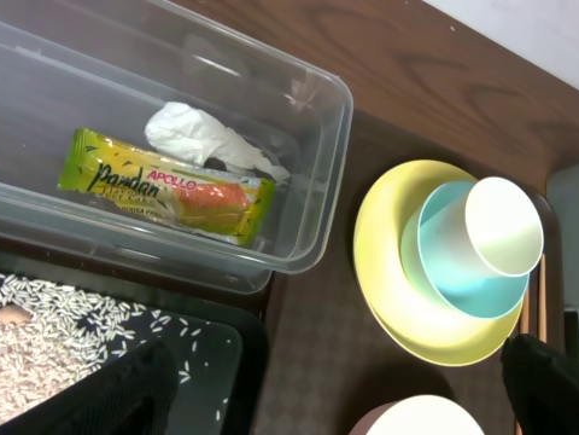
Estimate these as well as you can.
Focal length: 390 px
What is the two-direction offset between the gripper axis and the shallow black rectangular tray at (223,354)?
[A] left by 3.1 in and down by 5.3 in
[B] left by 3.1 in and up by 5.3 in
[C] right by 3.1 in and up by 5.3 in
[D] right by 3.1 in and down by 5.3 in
[A]
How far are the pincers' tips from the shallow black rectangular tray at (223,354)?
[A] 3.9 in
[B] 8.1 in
[B]
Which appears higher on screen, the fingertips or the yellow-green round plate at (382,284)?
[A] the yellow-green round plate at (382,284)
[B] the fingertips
[A]
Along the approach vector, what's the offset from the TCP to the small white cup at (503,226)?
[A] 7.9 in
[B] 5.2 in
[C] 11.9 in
[A]
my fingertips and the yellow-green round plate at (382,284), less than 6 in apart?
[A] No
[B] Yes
[A]
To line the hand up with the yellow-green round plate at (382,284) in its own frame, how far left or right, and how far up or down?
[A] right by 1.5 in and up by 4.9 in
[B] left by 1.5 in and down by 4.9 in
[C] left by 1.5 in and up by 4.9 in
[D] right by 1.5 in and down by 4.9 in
[D]
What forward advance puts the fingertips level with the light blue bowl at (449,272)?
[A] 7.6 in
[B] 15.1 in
[A]
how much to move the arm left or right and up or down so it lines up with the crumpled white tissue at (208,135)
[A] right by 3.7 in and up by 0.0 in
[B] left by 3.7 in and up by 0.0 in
[B]
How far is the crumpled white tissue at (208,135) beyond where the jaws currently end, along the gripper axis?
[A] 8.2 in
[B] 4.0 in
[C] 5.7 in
[A]
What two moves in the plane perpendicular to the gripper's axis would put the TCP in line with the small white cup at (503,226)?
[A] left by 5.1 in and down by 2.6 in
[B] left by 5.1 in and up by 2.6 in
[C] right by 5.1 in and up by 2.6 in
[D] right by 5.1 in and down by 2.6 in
[D]
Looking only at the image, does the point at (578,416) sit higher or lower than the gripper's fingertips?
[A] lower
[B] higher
[A]
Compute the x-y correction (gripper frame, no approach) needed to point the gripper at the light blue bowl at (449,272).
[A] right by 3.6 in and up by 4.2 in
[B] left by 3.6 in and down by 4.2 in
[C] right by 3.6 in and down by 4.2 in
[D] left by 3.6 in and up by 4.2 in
[C]
